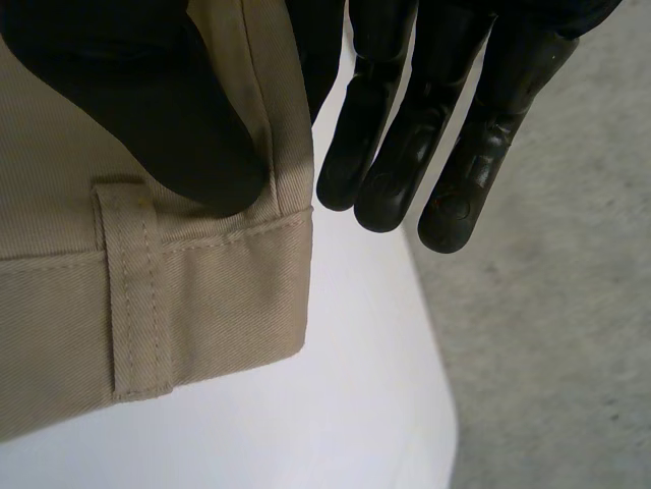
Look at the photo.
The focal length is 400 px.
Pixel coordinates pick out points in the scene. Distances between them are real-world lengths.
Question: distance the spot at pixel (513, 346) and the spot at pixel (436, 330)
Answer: 10.9 cm

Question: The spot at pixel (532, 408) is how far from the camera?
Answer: 57.9 cm

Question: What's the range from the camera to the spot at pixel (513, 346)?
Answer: 57.5 cm

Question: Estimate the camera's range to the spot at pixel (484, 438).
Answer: 61.9 cm

